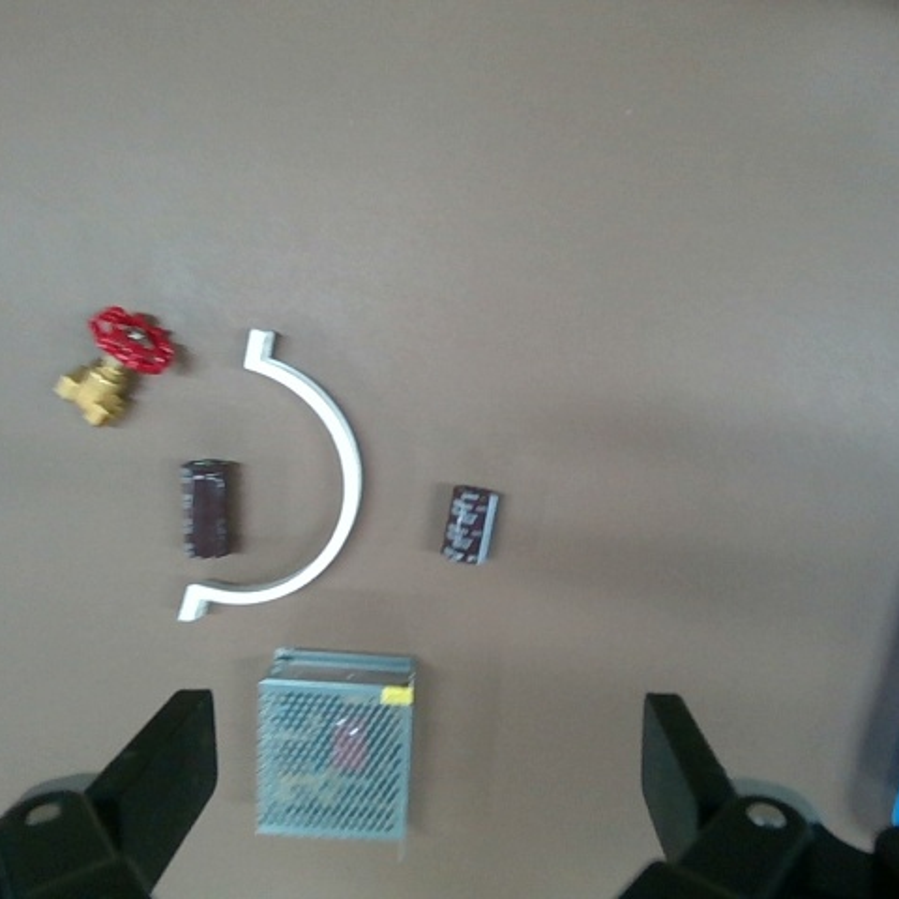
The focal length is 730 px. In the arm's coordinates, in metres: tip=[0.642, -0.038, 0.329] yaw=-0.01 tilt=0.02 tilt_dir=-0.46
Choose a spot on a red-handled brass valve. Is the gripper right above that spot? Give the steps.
Red-handled brass valve: pixel (137, 347)
Going straight down, the gripper lands at: (451, 509)
Gap right in the image ≈ -0.186 m
Gap up in the image ≈ 0.107 m
Image right, in the arm's axes = (cos(yaw), sin(yaw)) = (cos(-0.01), sin(-0.01)) = (1.000, -0.010)
Image up, in the arm's axes = (-sin(yaw), cos(yaw)) = (0.010, 1.000)
Move = gap right · image right + gap up · image up = -0.186 · (1.000, -0.010) + 0.107 · (0.010, 1.000) = (-0.185, 0.109) m
Target = tip + move = (0.642, -0.038) + (-0.185, 0.109) = (0.457, 0.071) m
Length of the move = √((-0.185)² + 0.109²) = 0.215 m
Lined up (within 0.02 m)? 0.215 ≥ 0.02, so no
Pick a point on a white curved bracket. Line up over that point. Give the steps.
White curved bracket: pixel (257, 360)
Going straight down, the gripper lands at: (451, 509)
Gap right in the image ≈ -0.119 m
Gap up in the image ≈ 0.098 m
Image right, in the arm's axes = (cos(yaw), sin(yaw)) = (cos(-0.01), sin(-0.01)) = (1.000, -0.010)
Image up, in the arm's axes = (-sin(yaw), cos(yaw)) = (0.010, 1.000)
Move = gap right · image right + gap up · image up = -0.119 · (1.000, -0.010) + 0.098 · (0.010, 1.000) = (-0.118, 0.099) m
Target = tip + move = (0.642, -0.038) + (-0.118, 0.099) = (0.524, 0.061) m
Length of the move = √((-0.118)² + 0.099²) = 0.154 m
Lined up already (within 0.02 m)? 0.154 ≥ 0.02, so no
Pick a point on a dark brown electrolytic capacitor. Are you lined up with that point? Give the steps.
Dark brown electrolytic capacitor: pixel (208, 476)
Going straight down, the gripper lands at: (451, 509)
Gap right in the image ≈ -0.155 m
Gap up in the image ≈ 0.024 m
Image right, in the arm's axes = (cos(yaw), sin(yaw)) = (cos(-0.01), sin(-0.01)) = (1.000, -0.010)
Image up, in the arm's axes = (-sin(yaw), cos(yaw)) = (0.010, 1.000)
Move = gap right · image right + gap up · image up = -0.155 · (1.000, -0.010) + 0.024 · (0.010, 1.000) = (-0.155, 0.026) m
Target = tip + move = (0.642, -0.038) + (-0.155, 0.026) = (0.487, -0.012) m
Length of the move = √((-0.155)² + 0.026²) = 0.157 m
Lined up (within 0.02 m)? 0.157 ≥ 0.02, so no
